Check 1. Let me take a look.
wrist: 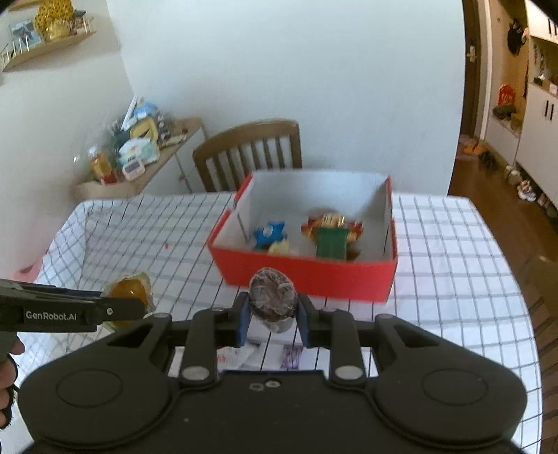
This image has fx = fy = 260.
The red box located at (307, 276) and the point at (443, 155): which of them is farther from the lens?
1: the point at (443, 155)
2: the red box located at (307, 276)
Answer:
1: the point at (443, 155)
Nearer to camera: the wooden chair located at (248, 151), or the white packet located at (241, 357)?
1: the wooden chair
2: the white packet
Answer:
2: the white packet
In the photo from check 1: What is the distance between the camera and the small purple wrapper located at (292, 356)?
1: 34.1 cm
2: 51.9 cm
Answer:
1: 34.1 cm
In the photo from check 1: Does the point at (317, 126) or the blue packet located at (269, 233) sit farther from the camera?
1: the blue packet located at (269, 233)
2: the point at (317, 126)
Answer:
2: the point at (317, 126)
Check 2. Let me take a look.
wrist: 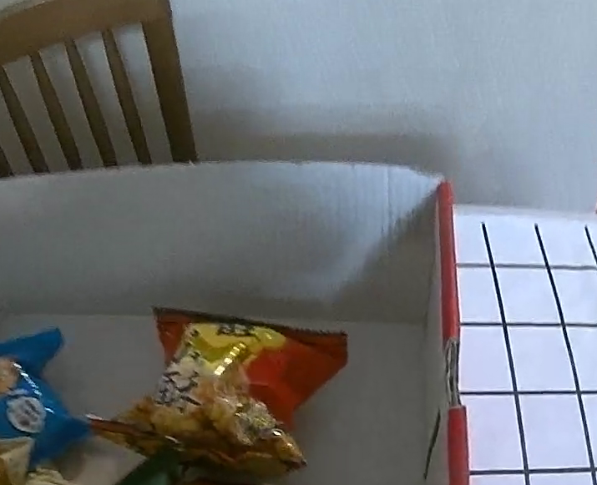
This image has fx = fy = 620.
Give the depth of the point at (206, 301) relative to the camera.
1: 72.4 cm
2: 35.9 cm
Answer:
2: 35.9 cm
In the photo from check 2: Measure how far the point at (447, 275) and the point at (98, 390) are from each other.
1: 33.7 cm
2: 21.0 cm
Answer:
2: 21.0 cm
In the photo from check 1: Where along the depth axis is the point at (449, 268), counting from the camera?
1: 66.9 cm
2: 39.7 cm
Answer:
2: 39.7 cm
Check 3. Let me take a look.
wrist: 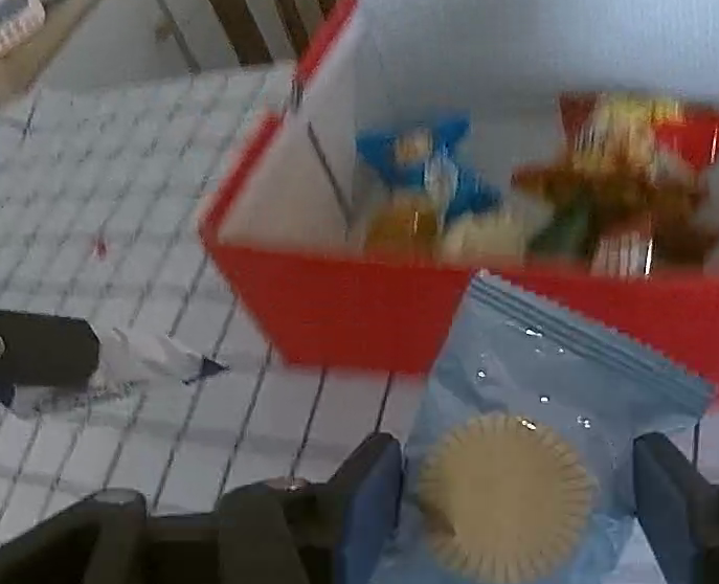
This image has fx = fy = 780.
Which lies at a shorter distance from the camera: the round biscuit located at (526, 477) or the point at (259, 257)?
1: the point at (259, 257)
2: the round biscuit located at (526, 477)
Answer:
2: the round biscuit located at (526, 477)
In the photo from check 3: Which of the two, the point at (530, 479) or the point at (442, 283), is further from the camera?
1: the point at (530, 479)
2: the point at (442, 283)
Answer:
2: the point at (442, 283)
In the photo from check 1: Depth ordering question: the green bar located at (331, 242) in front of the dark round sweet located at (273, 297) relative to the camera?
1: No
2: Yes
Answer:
1: No
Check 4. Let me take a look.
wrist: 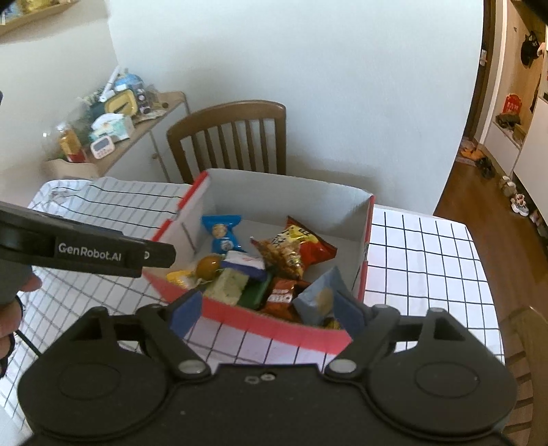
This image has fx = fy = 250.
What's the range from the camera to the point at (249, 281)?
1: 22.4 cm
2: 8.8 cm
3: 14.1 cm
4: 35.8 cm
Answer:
4: 35.8 cm
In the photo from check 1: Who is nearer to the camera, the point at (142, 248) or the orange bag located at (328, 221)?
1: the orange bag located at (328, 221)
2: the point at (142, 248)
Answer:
1: the orange bag located at (328, 221)
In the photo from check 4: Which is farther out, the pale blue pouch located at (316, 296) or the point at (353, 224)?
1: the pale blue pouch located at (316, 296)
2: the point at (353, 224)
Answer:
2: the point at (353, 224)
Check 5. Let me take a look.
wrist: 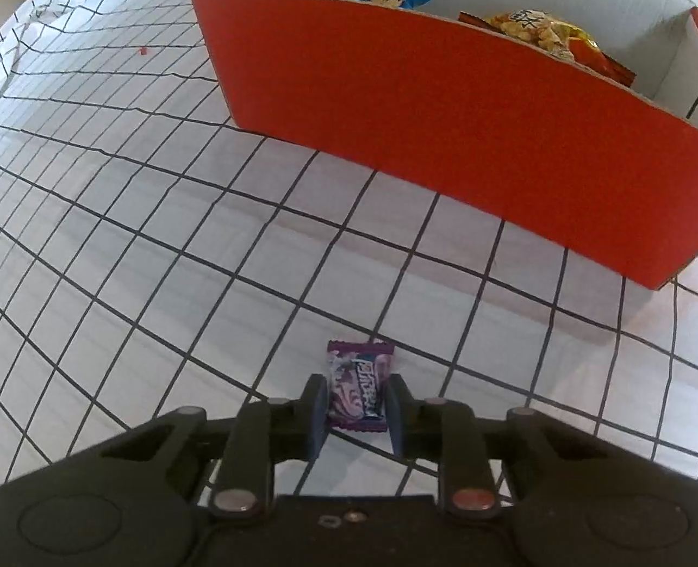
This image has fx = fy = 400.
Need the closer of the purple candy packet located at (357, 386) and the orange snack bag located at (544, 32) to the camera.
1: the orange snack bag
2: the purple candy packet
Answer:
2: the purple candy packet
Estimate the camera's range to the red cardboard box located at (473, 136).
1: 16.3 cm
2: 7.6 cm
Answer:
1: 16.3 cm
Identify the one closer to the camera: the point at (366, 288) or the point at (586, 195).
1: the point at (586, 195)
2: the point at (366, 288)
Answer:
1: the point at (586, 195)
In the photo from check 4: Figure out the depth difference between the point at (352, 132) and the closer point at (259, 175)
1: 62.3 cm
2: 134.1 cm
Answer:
1: 62.3 cm
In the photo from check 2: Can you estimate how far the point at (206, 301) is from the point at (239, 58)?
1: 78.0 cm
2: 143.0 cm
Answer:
1: 78.0 cm
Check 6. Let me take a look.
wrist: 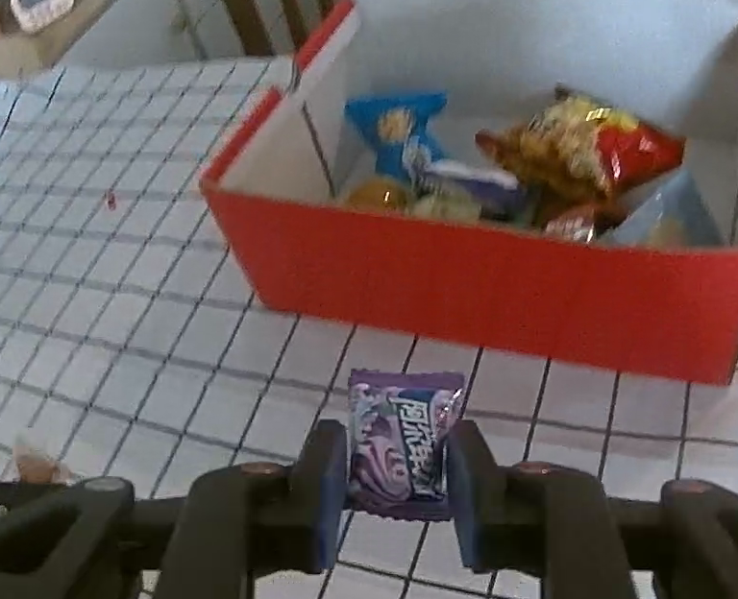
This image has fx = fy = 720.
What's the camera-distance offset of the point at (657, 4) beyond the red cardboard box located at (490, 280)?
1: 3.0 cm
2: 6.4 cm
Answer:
2: 6.4 cm
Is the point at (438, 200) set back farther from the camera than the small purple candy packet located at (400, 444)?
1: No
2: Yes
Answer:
2: Yes
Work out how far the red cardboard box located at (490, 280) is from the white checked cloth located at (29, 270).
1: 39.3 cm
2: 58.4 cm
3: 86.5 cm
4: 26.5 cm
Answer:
1: 39.3 cm
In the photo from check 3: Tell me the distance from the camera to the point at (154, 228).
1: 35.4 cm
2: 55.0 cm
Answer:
2: 55.0 cm
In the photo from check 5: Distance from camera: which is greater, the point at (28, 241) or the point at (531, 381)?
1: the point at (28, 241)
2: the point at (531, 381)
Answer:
1: the point at (28, 241)
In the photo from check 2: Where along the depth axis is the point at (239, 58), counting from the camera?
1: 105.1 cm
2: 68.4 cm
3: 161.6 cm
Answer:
1: 105.1 cm
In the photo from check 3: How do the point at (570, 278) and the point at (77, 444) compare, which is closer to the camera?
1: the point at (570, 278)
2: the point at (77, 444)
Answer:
1: the point at (570, 278)
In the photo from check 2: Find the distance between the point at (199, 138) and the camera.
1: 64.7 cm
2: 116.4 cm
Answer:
2: 116.4 cm
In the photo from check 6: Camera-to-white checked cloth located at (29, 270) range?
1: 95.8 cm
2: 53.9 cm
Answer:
2: 53.9 cm
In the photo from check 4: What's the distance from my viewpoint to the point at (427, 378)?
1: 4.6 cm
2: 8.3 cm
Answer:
1: 4.6 cm
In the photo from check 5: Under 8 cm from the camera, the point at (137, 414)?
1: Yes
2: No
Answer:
2: No
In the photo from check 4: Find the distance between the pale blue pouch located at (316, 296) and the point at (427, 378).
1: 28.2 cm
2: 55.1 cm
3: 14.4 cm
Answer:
1: 28.2 cm
